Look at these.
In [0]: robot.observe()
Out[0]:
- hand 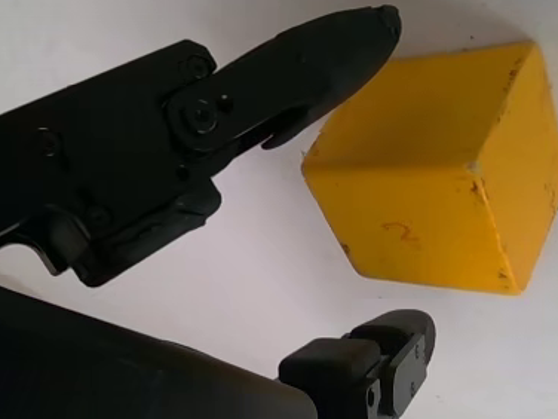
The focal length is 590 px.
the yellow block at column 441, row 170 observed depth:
129 mm.
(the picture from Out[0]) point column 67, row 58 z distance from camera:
263 mm.
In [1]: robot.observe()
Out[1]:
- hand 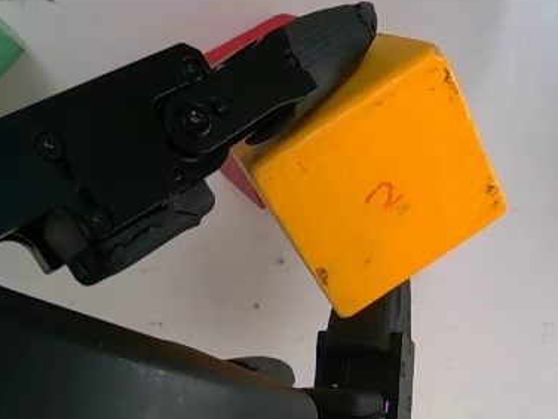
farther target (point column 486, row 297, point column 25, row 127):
Point column 486, row 297.
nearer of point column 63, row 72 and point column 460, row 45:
Point column 63, row 72.
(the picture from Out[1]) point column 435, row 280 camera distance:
326 mm.
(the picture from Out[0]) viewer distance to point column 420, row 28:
163 mm.
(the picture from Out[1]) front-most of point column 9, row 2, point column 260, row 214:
Point column 9, row 2.
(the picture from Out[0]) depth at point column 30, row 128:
78 mm.
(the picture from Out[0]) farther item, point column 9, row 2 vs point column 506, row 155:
Point column 9, row 2.
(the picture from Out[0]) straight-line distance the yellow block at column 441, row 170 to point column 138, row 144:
70 mm.
